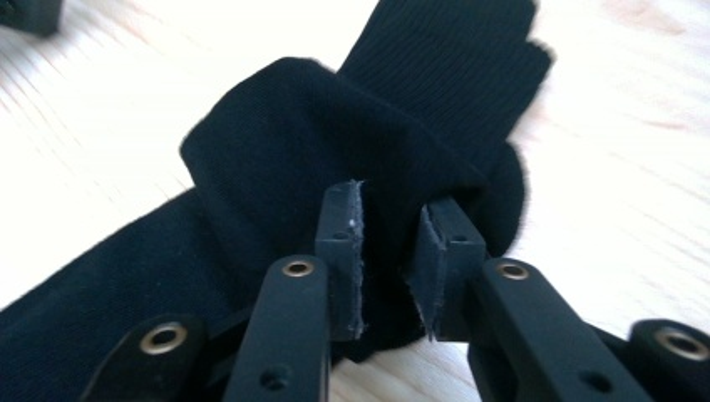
1. Is the point at (583, 32) further away from the camera than the point at (478, 213)? True or false?
True
2. Is the point at (64, 141) further away from the camera than the point at (511, 265)? True or false?
True
3. Is the point at (555, 208) further away from the camera than the point at (245, 211)? True or false?
True
4. Work out how far the point at (211, 156) is from the camera's viewpoint.
119 millimetres
5. Could you work out the distance between the point at (245, 211) and the point at (211, 156)?
25 millimetres
6. Estimate the true distance between the point at (583, 32) and the point at (64, 141).
239 millimetres
7. From the point at (478, 213), how far is the point at (511, 265)?
36 millimetres
